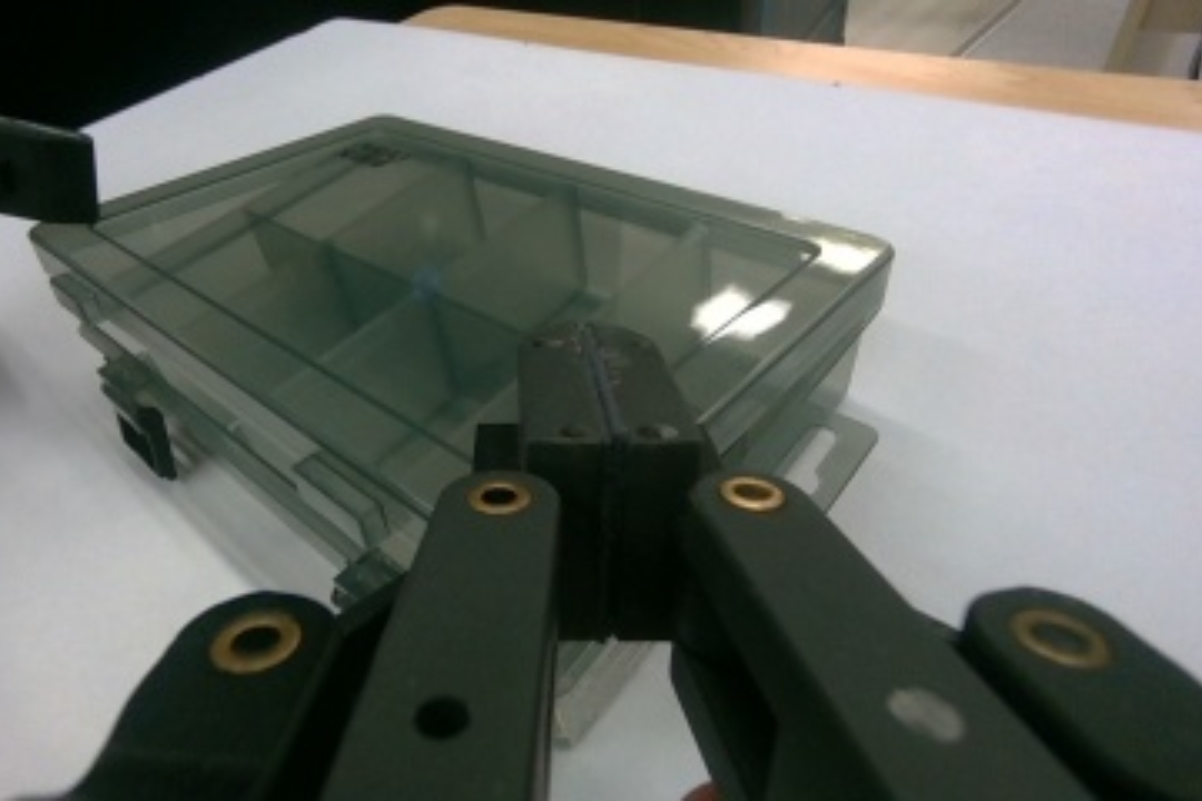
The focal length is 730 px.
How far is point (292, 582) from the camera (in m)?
0.18
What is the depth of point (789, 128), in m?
0.32
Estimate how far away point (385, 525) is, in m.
0.13
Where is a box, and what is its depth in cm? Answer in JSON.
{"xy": [308, 292], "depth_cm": 22.5}
